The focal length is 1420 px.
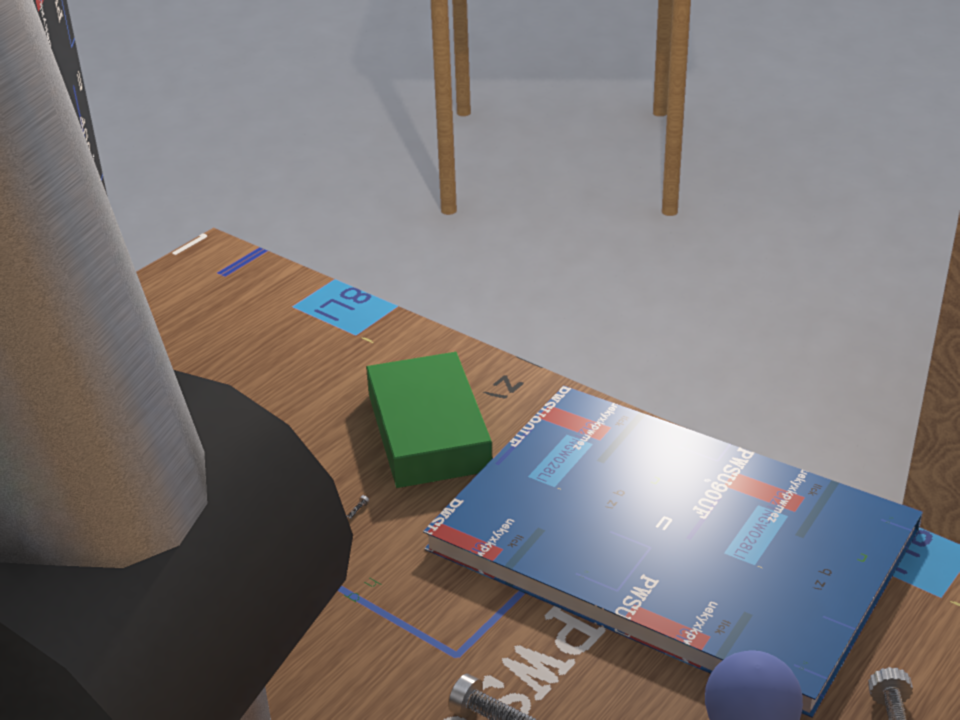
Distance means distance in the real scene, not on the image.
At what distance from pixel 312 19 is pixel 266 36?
0.128 meters

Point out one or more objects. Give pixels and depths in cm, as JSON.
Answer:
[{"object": "box", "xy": [428, 419], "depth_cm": 79.9}]

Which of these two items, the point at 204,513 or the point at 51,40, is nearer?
the point at 204,513

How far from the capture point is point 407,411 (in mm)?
805

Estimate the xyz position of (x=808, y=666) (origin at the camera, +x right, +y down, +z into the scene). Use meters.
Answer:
(0.152, 0.142, 0.656)

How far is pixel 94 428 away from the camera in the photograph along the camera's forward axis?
0.401 m

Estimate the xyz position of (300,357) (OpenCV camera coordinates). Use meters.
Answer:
(-0.113, -0.002, 0.890)

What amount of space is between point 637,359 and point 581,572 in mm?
1389

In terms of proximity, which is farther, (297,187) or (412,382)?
(297,187)

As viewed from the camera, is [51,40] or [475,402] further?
[475,402]

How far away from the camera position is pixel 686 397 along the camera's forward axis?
78.93 inches

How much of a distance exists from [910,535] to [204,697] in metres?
0.441

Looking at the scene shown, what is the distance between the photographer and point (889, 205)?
2426 millimetres

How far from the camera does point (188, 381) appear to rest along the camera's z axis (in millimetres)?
482

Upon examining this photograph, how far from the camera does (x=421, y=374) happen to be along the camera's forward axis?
83.4cm

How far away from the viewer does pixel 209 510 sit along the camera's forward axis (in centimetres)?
44.4

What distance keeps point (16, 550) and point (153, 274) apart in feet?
1.915

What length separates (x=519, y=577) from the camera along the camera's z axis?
2.347 feet
